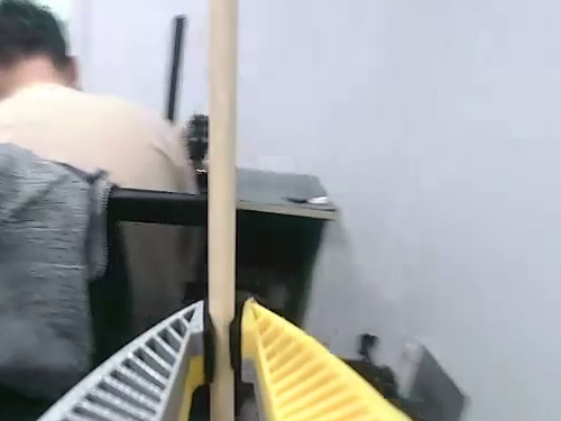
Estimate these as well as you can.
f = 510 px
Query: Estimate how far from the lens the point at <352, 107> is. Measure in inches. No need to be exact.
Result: 53 in.
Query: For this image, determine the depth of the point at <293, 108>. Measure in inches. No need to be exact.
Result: Close to 53 in.
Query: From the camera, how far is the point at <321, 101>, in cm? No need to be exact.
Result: Maybe 135 cm.
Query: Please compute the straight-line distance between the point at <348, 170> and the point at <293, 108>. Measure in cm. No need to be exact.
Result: Looks like 22 cm.
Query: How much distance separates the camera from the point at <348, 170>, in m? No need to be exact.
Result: 1.39 m.
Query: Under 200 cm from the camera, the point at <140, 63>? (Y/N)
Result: Y
